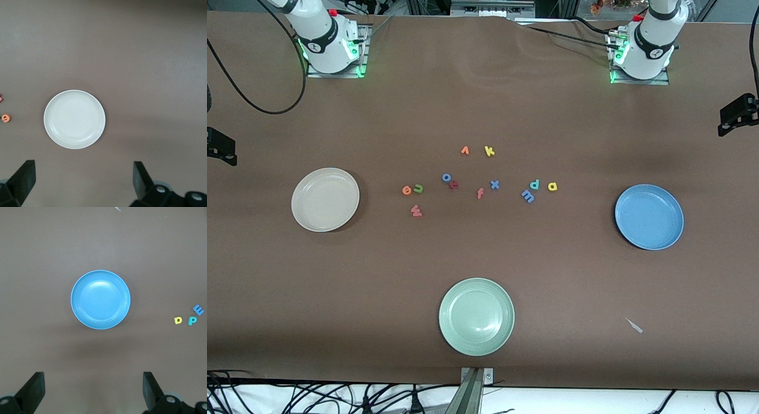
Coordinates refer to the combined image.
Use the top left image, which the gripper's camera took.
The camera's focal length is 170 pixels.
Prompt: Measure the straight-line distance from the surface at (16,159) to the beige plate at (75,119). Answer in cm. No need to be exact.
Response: 26 cm.

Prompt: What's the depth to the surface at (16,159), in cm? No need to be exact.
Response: 57 cm.

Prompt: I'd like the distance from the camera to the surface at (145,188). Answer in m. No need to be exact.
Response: 0.11 m.

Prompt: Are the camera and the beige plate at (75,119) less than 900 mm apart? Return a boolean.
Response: True

